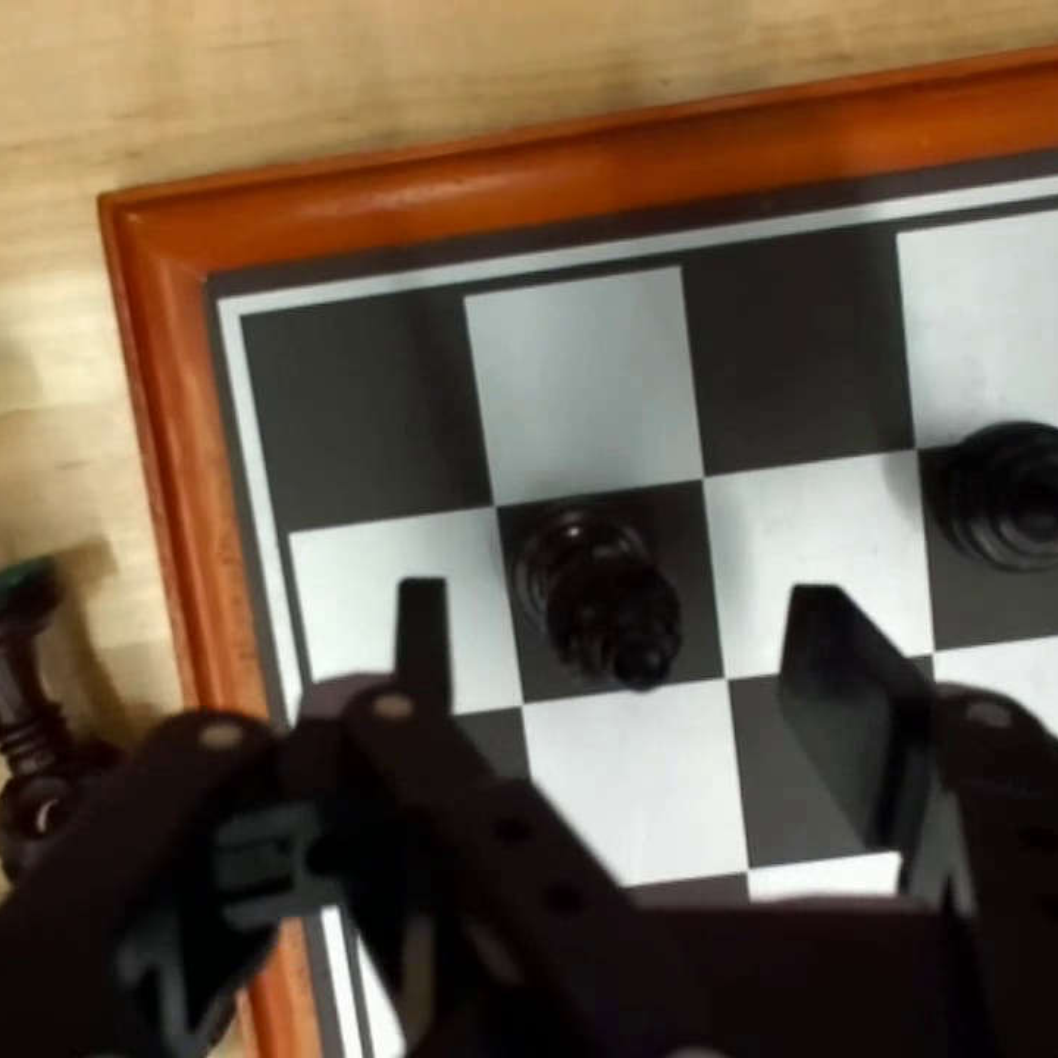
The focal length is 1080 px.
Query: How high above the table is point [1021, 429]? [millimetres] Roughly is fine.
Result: 23
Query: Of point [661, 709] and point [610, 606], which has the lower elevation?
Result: point [661, 709]
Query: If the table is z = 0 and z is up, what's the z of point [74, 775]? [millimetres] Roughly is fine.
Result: 23
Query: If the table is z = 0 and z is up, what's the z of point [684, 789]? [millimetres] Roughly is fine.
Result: 17
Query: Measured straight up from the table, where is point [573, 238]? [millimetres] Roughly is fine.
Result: 18
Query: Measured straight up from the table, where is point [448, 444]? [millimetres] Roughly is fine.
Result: 18
